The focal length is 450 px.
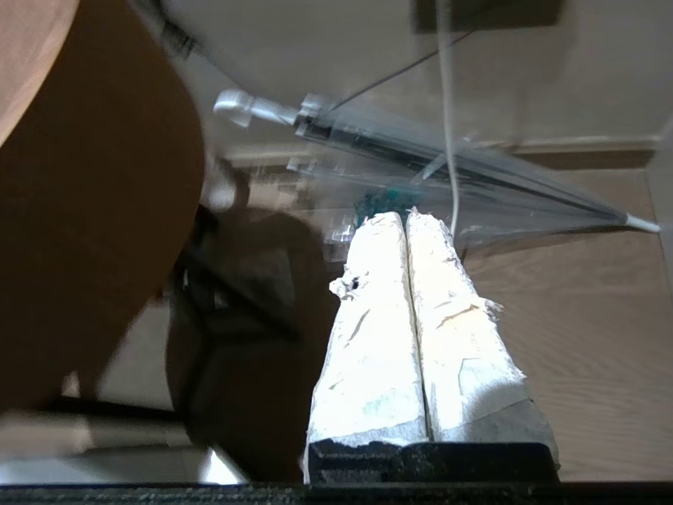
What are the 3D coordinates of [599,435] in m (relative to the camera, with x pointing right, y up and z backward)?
(0.376, -0.262, -0.618)

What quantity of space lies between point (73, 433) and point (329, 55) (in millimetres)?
726

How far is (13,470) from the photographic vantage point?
19.72 inches

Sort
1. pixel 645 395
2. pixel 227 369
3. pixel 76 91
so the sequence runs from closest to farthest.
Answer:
pixel 76 91, pixel 645 395, pixel 227 369

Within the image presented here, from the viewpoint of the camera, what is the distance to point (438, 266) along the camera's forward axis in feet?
0.31

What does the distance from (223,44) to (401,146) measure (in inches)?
10.87

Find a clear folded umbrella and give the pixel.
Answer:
(439, 168)

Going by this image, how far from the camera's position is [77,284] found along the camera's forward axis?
0.922ft

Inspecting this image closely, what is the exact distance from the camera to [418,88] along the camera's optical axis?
64.5 centimetres

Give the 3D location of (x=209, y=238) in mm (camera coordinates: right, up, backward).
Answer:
(-237, 25, -859)

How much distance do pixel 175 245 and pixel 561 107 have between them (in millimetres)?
596

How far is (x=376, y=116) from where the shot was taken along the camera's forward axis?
2.206 feet

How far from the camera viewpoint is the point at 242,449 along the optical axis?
0.72 meters

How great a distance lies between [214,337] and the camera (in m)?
0.77

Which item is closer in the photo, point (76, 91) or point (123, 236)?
point (76, 91)

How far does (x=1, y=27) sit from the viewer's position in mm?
262

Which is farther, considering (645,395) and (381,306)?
(645,395)

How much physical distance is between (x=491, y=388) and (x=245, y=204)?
83.0 centimetres
